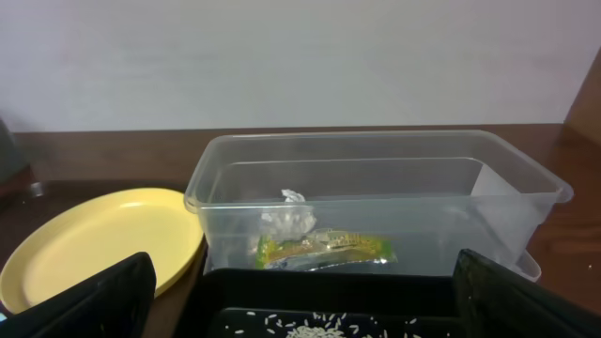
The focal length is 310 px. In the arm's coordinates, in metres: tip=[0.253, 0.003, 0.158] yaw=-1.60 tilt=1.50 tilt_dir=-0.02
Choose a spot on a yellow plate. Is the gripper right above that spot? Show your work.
Yellow plate: at (134, 221)
Spot straight below the gripper: below the picture
Offset right in the picture ≈ -0.206 m
Offset up in the picture ≈ 0.223 m
Picture right, in the arm's axes = (cos(yaw), sin(yaw)) = (cos(-1.60), sin(-1.60)) = (-0.029, -1.000)
Picture up, in the arm's axes = (-sin(yaw), cos(yaw)) = (1.000, -0.029)
Move = offset right × picture right + offset up × picture up = -0.206 × (-0.029, -1.000) + 0.223 × (1.000, -0.029) = (0.229, 0.200) m
Target = tip + move = (0.253, 0.003) + (0.229, 0.200) = (0.482, 0.203) m
Length of the move = √(0.229² + 0.200²) = 0.304 m
Lined up (within 0.02 m)? 0.304 ≥ 0.02, so no
